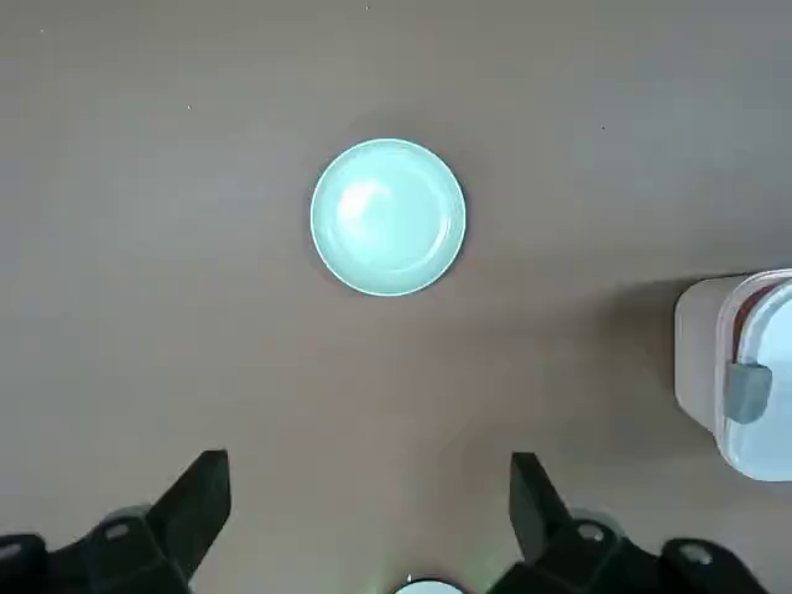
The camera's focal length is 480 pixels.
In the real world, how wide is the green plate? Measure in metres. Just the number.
0.199
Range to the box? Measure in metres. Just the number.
0.567
